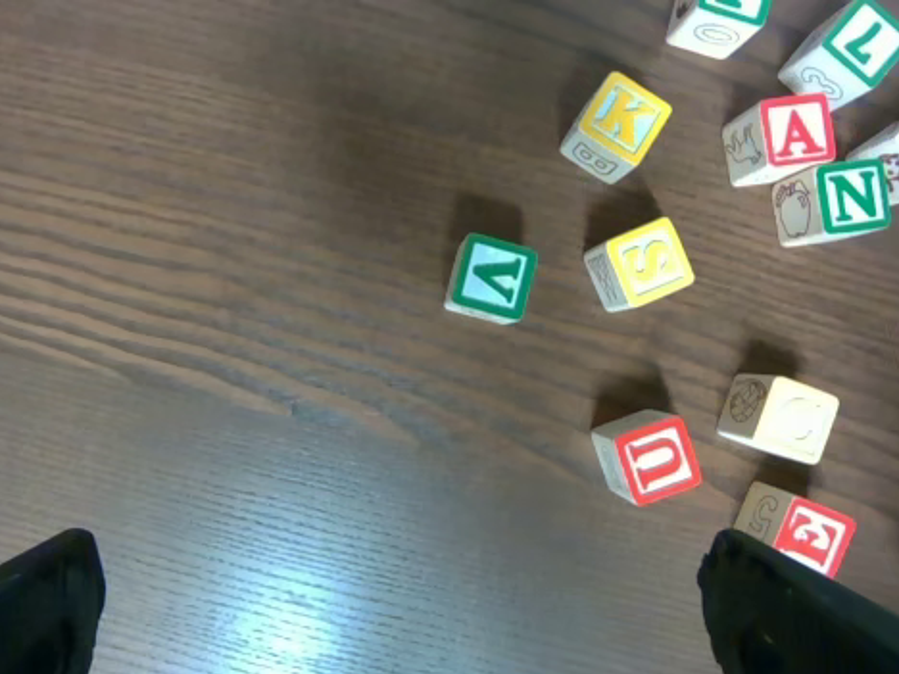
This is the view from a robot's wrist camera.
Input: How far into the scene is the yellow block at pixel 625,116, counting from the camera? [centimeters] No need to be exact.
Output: 26
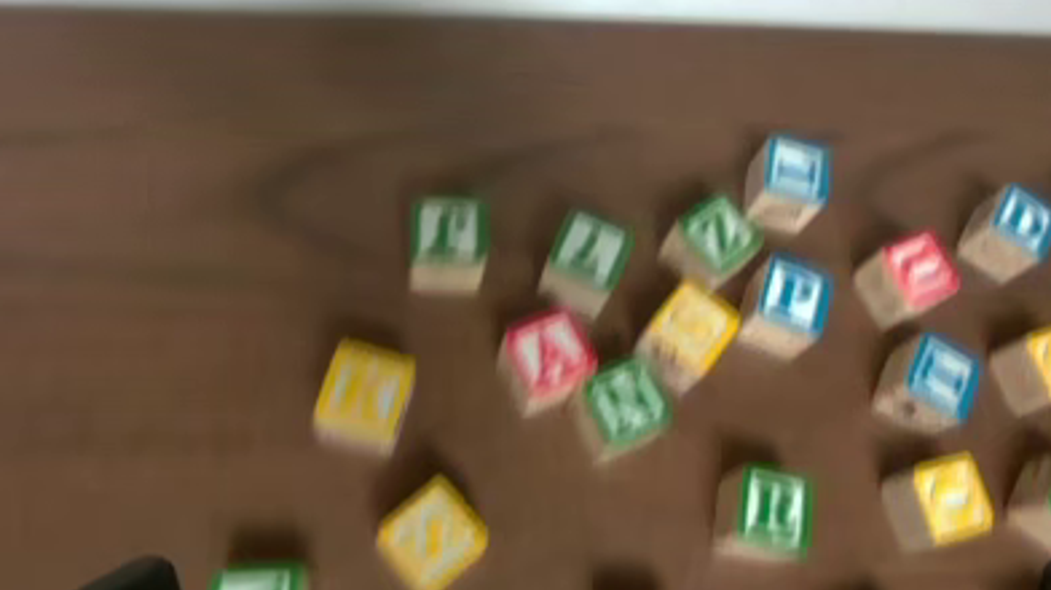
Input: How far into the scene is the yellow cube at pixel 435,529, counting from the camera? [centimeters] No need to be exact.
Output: 32
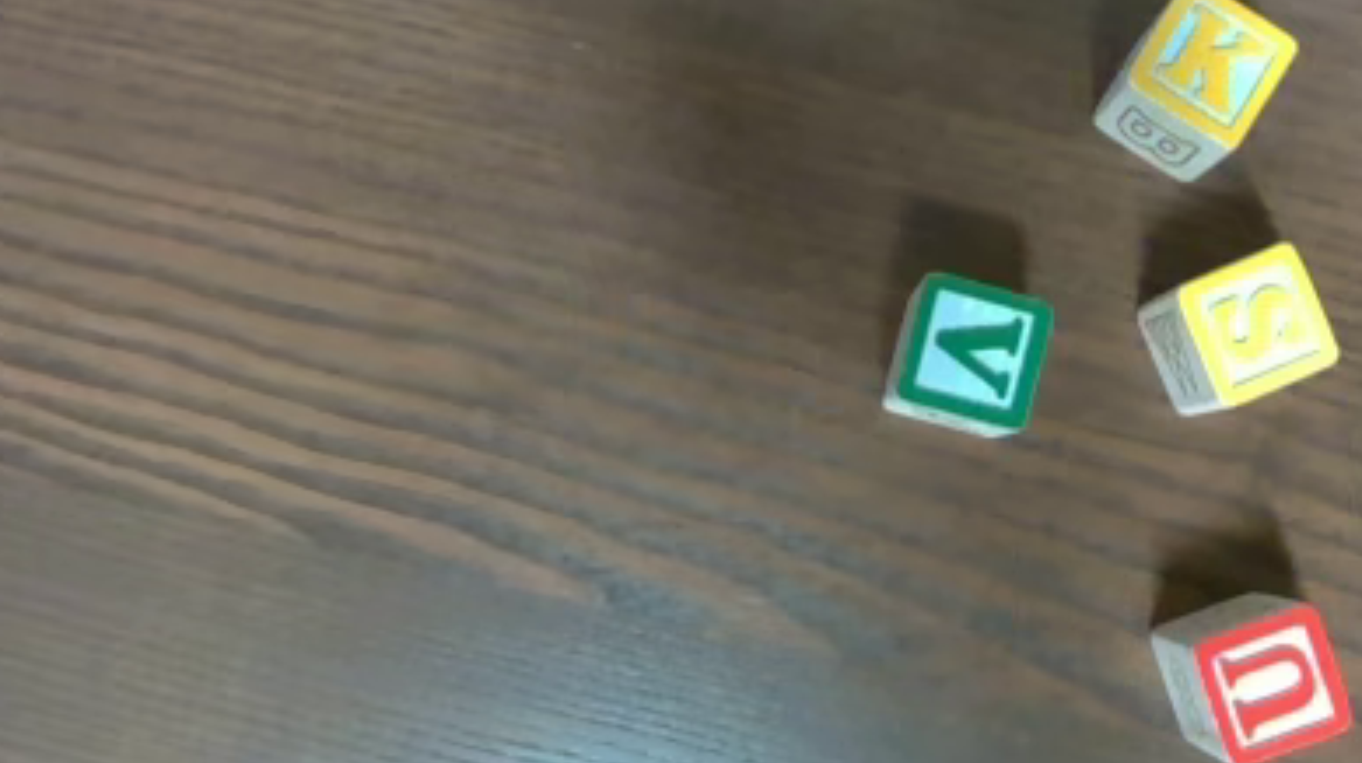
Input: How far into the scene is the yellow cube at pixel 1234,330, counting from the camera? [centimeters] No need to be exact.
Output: 26
